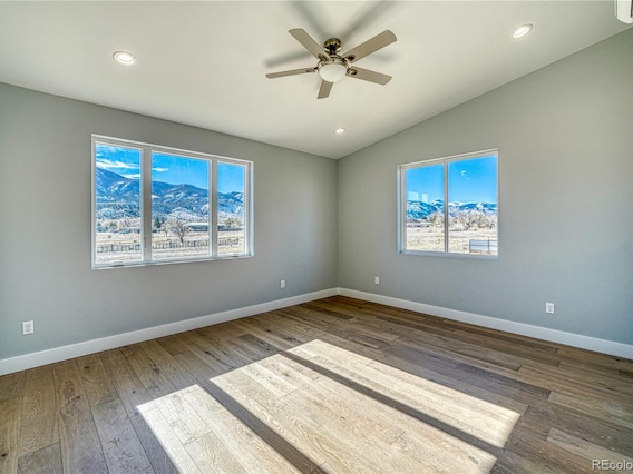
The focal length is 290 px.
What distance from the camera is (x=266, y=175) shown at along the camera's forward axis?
468 cm

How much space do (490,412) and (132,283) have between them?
3645 mm

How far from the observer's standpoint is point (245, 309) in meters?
4.37

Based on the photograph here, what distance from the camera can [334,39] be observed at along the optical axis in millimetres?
2480

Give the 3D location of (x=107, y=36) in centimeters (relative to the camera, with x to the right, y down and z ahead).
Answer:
(-164, -157, 225)

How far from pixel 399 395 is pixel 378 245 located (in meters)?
3.03

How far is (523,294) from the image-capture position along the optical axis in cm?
369

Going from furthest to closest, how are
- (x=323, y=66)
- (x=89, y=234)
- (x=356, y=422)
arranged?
1. (x=89, y=234)
2. (x=323, y=66)
3. (x=356, y=422)

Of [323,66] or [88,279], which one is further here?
[88,279]

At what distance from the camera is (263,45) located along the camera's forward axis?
2.58 meters

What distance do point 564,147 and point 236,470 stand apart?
14.2 feet

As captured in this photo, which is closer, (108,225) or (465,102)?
(108,225)

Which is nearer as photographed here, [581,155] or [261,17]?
[261,17]

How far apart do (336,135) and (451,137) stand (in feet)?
5.54

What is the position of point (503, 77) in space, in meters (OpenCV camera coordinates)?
(2.25, -1.93, 3.63)

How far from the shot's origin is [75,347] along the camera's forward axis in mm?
2935

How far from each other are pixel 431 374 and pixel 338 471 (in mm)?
1444

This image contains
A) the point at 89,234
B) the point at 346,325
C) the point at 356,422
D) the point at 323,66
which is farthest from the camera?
the point at 346,325

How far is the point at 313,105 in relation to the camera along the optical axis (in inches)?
145

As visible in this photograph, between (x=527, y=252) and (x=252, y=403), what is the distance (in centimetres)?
354

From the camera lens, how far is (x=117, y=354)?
9.96 feet

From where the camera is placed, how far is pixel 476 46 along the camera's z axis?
298cm

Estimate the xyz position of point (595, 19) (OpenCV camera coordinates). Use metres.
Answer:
(2.60, -2.04, 2.84)
